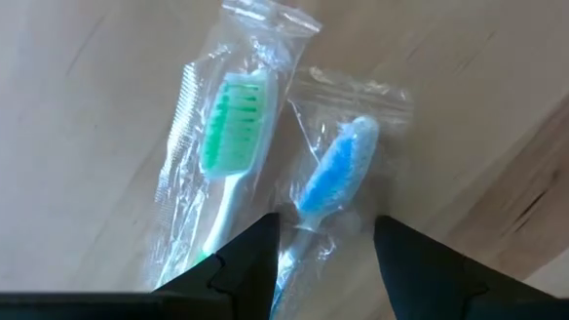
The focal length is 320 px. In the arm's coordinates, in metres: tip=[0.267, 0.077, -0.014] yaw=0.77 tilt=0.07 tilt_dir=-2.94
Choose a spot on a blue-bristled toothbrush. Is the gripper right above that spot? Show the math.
Blue-bristled toothbrush: pixel (333, 180)
Where the gripper would land: (328, 233)
Error right in the picture ≈ 0.001 m
Error up in the picture ≈ 0.023 m
Picture right, in the arm's axes = (cos(yaw), sin(yaw)) = (cos(0.77), sin(0.77)) = (0.718, 0.696)
Picture up, in the arm's axes = (-sin(yaw), cos(yaw)) = (-0.696, 0.718)
Move = error right × picture right + error up × picture up = 0.001 × (0.718, 0.696) + 0.023 × (-0.696, 0.718) = (-0.015, 0.017) m
Target = tip + move = (0.267, 0.077) + (-0.015, 0.017) = (0.252, 0.094) m
Length of the move = √((-0.015)² + 0.017²) = 0.023 m
Lined up (within 0.02 m)? 0.023 ≥ 0.02, so no
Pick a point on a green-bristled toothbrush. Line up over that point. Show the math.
Green-bristled toothbrush: pixel (224, 127)
Where the gripper would land: (328, 233)
Error right in the picture ≈ -0.029 m
Error up in the picture ≈ 0.039 m
Picture right, in the arm's axes = (cos(yaw), sin(yaw)) = (cos(0.77), sin(0.77)) = (0.718, 0.696)
Picture up, in the arm's axes = (-sin(yaw), cos(yaw)) = (-0.696, 0.718)
Move = error right × picture right + error up × picture up = -0.029 × (0.718, 0.696) + 0.039 × (-0.696, 0.718) = (-0.048, 0.008) m
Target = tip + move = (0.267, 0.077) + (-0.048, 0.008) = (0.219, 0.085) m
Length of the move = √((-0.048)² + 0.008²) = 0.049 m
Lined up already (within 0.02 m)? 0.049 ≥ 0.02, so no
